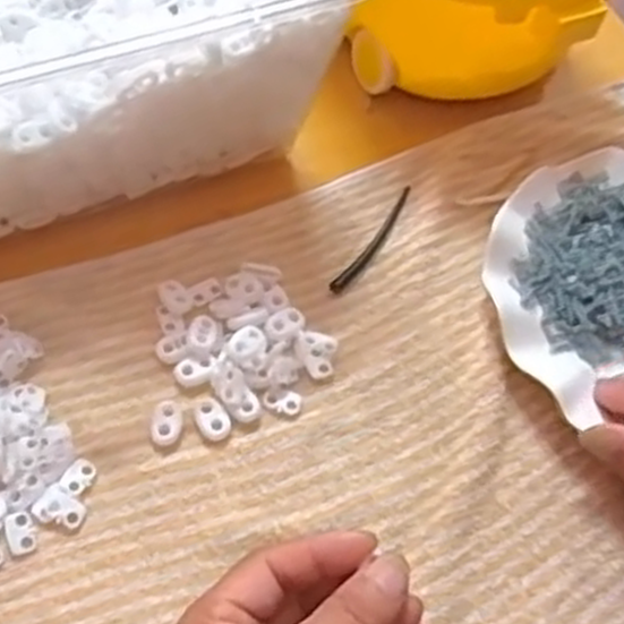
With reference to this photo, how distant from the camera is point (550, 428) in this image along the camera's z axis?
0.449m

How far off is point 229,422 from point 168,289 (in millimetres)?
82

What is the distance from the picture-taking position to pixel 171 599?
1.268 ft

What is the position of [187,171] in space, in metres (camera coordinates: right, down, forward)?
(-0.070, -0.079, 0.482)

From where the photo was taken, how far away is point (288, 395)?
17.34 inches

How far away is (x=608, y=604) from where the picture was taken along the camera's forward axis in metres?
0.415

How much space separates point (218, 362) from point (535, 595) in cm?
17.9

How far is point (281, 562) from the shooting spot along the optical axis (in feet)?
1.131

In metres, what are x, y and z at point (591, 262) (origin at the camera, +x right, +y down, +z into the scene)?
(0.146, -0.027, 0.488)

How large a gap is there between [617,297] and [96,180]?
27.8 centimetres

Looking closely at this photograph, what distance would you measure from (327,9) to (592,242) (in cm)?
19.5

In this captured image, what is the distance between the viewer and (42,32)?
43.9cm

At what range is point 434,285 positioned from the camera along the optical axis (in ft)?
1.593

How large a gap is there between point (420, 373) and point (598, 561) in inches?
4.55

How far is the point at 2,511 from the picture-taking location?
387 millimetres

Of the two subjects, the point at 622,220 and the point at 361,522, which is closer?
the point at 361,522

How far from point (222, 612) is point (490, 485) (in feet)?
0.527

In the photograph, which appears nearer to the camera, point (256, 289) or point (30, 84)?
point (30, 84)

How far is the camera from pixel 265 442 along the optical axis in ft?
1.404

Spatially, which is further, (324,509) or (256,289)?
(256,289)

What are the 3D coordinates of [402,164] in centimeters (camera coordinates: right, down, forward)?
(5.2, -8.7, 52.6)
